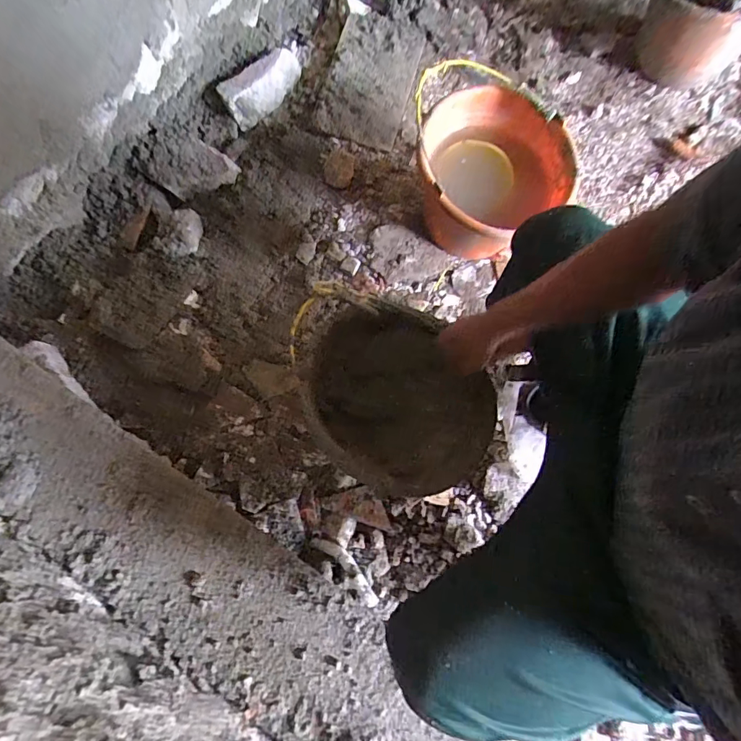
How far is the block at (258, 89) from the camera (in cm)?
99.9
